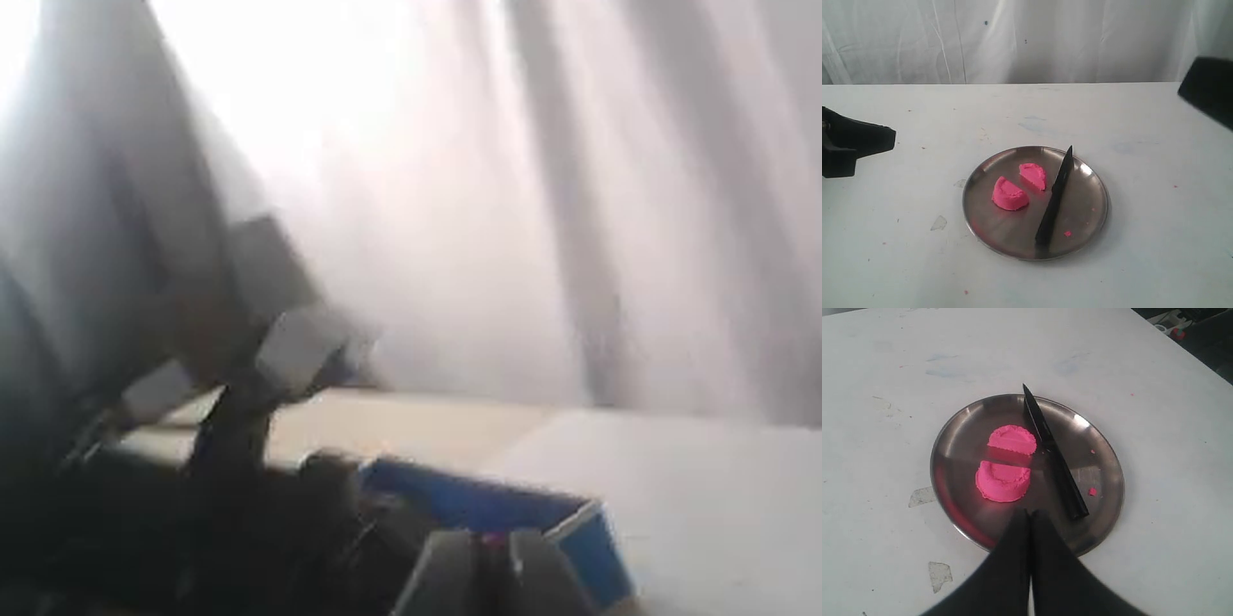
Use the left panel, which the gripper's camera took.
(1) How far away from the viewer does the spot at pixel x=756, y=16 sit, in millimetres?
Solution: about 950 mm
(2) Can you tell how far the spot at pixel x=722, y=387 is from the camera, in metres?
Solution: about 1.164 m
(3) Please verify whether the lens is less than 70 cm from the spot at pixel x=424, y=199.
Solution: no
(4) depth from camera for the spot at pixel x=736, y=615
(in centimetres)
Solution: about 83.7 cm
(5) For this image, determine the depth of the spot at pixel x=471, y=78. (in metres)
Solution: about 1.301 m
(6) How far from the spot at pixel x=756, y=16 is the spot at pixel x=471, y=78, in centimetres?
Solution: about 41.7 cm
